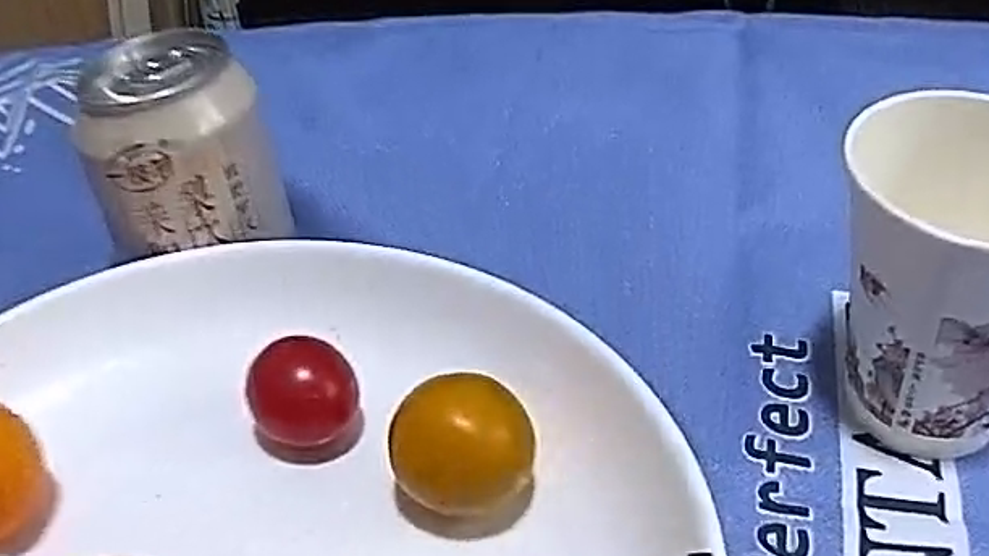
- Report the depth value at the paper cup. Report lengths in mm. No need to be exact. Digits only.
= 228
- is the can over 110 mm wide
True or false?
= False.
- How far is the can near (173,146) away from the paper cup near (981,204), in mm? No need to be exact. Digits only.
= 239
